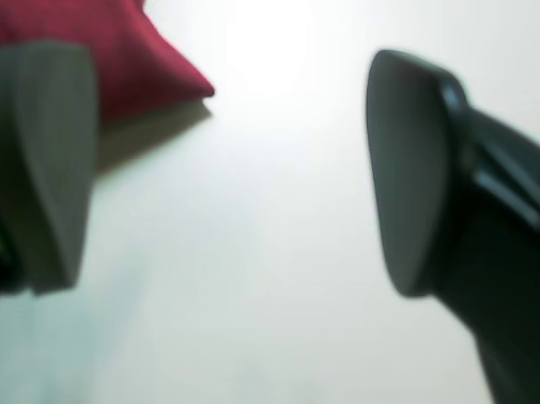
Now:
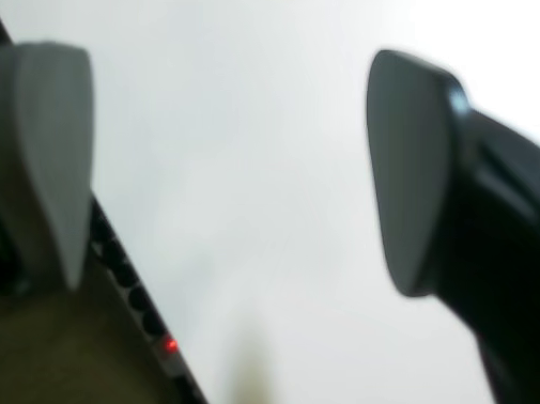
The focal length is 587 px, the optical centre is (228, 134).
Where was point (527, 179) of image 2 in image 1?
on the gripper
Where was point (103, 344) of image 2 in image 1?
out of view
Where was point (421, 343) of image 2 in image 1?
out of view
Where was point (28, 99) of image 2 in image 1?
on the gripper
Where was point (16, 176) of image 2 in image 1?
on the gripper
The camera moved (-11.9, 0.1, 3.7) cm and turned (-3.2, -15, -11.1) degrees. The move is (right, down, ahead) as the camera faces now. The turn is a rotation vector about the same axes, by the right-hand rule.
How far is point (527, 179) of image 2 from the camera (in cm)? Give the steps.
Same point in image 1: it moves with the camera, so can't triangulate
Estimated depth ≈ 7.2 cm
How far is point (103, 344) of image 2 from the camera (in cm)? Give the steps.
Same point in image 1: out of view, so can't triangulate
Estimated depth ≈ 96.5 cm
